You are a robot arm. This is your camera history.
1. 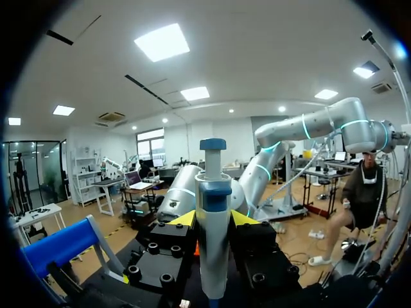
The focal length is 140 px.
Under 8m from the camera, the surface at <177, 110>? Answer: yes
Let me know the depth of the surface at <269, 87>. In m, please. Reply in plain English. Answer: 2.74m, roughly.
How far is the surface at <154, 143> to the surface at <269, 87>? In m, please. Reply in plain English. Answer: About 4.95m.
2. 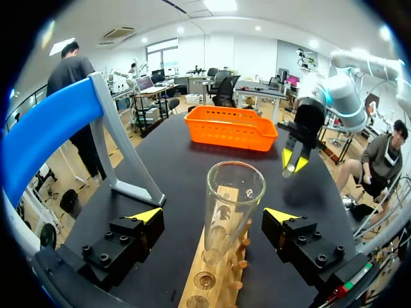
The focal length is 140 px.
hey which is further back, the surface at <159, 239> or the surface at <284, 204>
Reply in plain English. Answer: The surface at <284, 204>, by depth.
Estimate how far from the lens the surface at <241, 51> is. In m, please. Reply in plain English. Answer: 3.57m or so.
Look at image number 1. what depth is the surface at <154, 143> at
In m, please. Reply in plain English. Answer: Its depth is about 5.59m.
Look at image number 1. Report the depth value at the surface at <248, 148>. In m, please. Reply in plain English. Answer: Around 5.25m.
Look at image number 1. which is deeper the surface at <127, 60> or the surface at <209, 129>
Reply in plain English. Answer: Probably the surface at <209, 129>.
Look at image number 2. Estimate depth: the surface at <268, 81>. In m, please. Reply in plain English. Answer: 4.08m, roughly.
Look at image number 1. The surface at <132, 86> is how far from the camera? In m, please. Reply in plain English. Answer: Approximately 2.02m.
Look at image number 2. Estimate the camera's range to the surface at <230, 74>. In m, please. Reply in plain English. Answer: Looks like 2.77m.
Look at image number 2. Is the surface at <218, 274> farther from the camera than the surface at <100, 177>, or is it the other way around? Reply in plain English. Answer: I think the surface at <100, 177>.
